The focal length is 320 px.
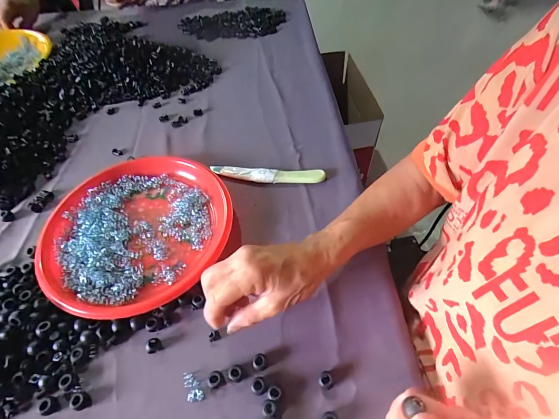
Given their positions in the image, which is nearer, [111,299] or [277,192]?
[111,299]

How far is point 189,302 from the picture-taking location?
0.35m

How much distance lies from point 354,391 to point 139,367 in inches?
8.35

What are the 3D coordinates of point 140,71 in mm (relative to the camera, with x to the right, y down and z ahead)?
(-252, -252, 584)

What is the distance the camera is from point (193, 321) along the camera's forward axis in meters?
0.34

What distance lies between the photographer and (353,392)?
30.4 centimetres

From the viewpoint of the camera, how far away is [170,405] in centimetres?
30.2

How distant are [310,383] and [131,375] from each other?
17.5cm

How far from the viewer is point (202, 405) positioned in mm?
300

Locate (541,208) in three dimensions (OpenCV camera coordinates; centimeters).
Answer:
(16.5, -0.1, 20.2)

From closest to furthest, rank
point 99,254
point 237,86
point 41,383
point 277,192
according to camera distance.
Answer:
1. point 41,383
2. point 99,254
3. point 277,192
4. point 237,86

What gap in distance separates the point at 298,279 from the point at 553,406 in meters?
0.18

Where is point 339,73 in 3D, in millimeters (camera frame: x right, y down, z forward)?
(197, -450, 1061)

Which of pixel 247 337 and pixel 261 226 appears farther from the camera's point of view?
pixel 261 226

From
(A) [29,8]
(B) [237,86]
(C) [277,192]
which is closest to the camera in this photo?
(C) [277,192]

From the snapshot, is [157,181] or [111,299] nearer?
[111,299]

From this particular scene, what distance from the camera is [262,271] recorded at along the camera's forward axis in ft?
0.91

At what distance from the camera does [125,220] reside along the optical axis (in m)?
0.42

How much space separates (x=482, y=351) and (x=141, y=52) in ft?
2.21

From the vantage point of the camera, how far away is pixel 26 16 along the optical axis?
2.478 feet

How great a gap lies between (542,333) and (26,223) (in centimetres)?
55.8

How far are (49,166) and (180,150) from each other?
194 millimetres

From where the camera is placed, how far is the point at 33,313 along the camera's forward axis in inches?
13.12
